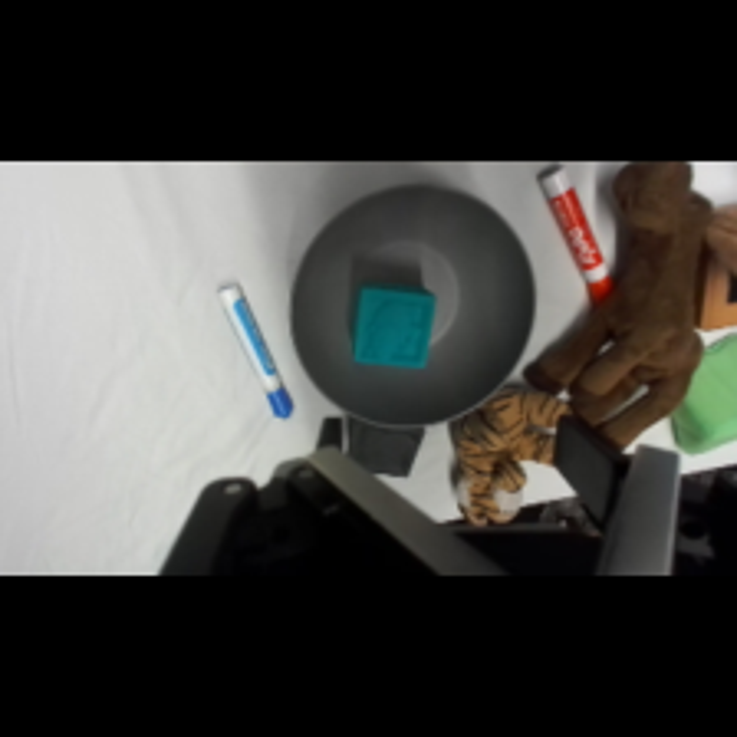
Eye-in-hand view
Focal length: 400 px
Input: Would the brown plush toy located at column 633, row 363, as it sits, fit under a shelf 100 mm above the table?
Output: yes
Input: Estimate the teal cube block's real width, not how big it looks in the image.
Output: 54 mm
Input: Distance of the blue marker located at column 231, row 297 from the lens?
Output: 316 mm
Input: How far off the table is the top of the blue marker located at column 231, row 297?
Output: 15 mm
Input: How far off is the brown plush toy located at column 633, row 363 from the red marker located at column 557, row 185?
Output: 149 mm
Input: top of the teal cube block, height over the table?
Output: 49 mm
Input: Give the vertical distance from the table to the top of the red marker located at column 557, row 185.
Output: 15 mm
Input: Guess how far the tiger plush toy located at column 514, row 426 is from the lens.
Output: 349 mm
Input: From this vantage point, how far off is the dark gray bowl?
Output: 311 mm
